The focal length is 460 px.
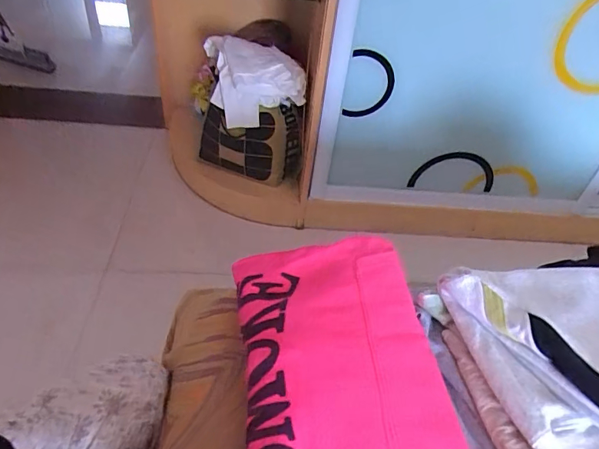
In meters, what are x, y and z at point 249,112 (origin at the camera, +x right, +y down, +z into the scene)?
(-0.145, -0.327, 1.334)

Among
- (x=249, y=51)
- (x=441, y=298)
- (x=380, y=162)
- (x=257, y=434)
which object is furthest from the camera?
(x=380, y=162)

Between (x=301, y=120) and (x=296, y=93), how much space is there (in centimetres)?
13.9

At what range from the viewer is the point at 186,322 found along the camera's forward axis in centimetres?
69.4

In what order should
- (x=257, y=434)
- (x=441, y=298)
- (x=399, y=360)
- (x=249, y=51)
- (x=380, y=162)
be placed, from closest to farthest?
(x=257, y=434) < (x=399, y=360) < (x=441, y=298) < (x=249, y=51) < (x=380, y=162)

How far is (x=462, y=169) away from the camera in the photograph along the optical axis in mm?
1490

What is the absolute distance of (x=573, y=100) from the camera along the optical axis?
4.535ft

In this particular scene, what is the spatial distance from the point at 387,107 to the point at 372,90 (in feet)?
0.264

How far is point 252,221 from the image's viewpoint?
5.268 feet

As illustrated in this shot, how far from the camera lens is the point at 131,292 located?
1446 mm

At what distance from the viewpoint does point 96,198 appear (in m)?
1.751

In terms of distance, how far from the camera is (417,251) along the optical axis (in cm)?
171.9

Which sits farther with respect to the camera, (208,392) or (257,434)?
(208,392)

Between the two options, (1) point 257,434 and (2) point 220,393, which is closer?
(1) point 257,434

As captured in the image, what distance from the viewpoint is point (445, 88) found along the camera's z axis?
135.1 centimetres

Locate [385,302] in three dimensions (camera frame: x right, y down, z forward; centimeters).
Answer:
(11.3, 10.2, 60.0)

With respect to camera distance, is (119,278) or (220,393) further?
(119,278)

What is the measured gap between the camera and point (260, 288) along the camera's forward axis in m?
0.627

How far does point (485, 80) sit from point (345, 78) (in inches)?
18.08

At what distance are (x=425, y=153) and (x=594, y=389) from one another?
1053 mm

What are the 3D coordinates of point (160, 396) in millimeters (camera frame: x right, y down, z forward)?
(-188, 232, 616)

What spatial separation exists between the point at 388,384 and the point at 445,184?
111.8cm

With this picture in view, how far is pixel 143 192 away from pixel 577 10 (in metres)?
1.445
